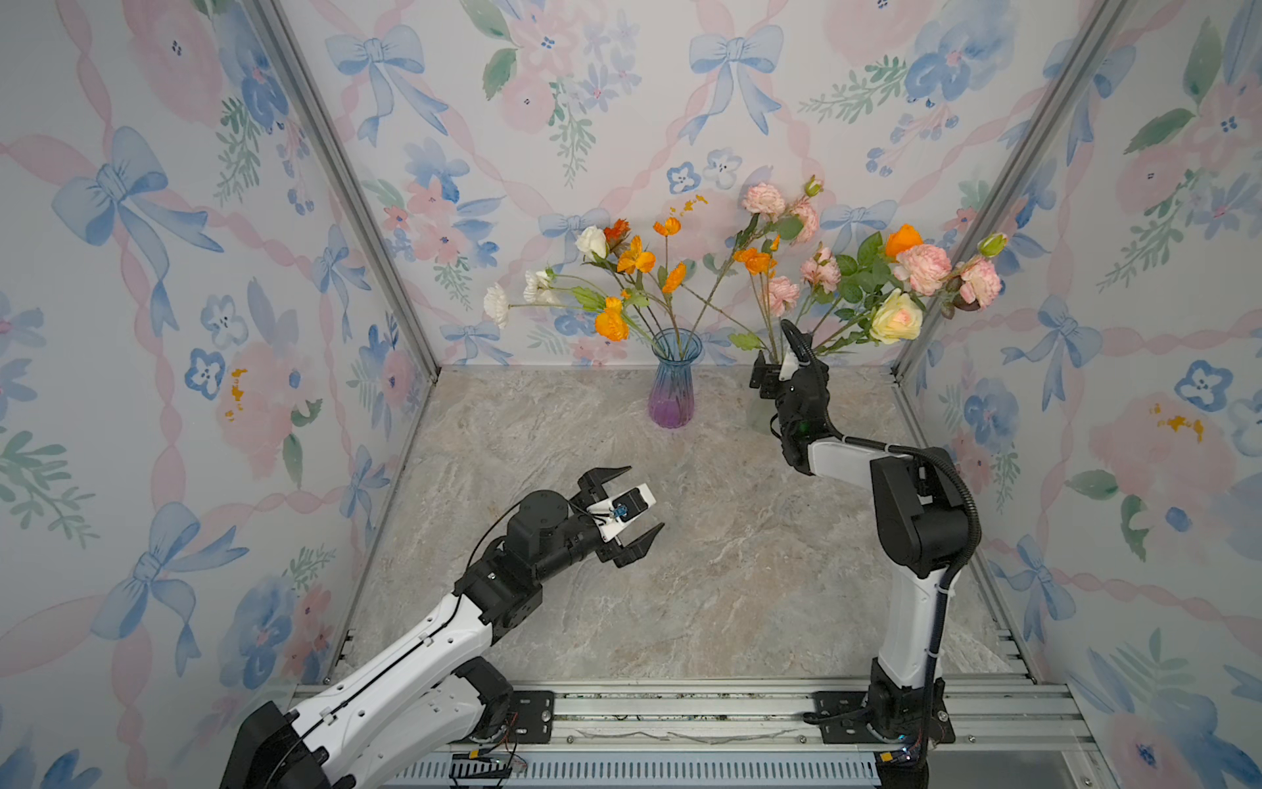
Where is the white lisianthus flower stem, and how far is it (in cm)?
(543, 286), 81.1 cm
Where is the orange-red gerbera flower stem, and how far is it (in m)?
(615, 237), 0.886 m
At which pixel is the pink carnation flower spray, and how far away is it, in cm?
(801, 224), 90.7 cm
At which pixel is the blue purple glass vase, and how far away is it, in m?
(671, 406), 1.083 m
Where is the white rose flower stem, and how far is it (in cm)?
(592, 241), 83.8 cm
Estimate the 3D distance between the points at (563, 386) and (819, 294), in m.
0.614
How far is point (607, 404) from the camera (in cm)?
116.8
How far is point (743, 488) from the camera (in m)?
1.026
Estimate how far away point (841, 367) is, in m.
1.268
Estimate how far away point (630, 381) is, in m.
1.218
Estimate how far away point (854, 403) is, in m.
1.173
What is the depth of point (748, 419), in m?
1.133
